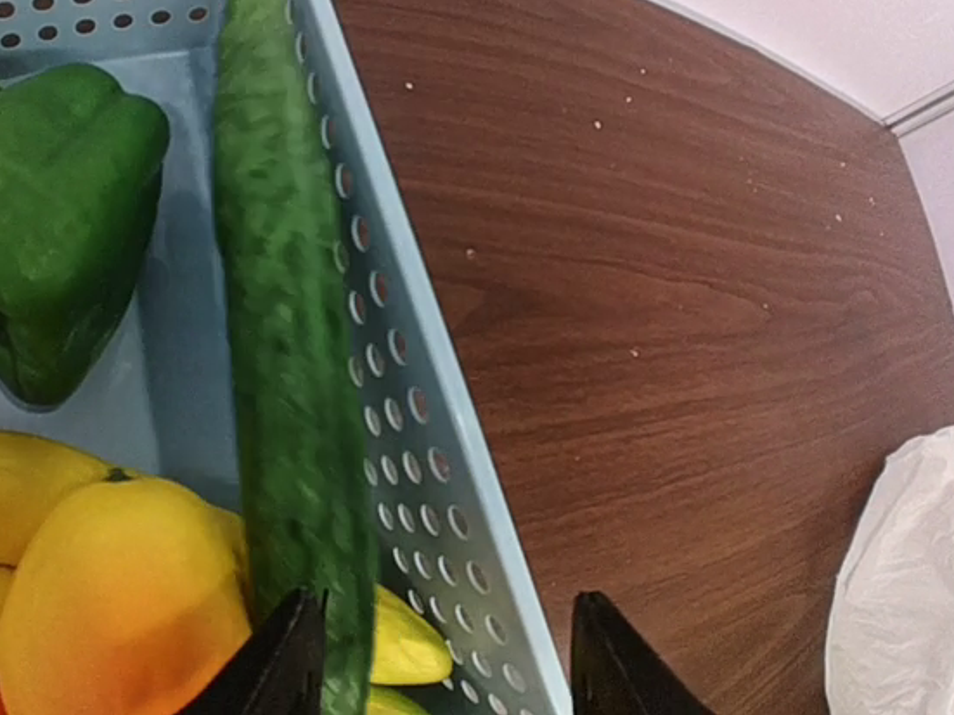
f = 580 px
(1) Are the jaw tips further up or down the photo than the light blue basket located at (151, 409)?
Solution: Down
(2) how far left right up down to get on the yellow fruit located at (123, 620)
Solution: 6.1 centimeters to the left, 0.2 centimeters down
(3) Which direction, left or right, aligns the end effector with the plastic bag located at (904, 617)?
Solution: Right
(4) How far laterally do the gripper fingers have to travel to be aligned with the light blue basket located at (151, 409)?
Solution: 9.5 centimeters to the left
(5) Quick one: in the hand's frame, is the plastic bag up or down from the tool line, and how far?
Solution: 16.4 centimeters down
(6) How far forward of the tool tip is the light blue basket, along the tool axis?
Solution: 7.9 centimeters
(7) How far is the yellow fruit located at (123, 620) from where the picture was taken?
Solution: 8.9 centimeters
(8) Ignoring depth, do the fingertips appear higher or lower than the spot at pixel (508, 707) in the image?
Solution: Higher
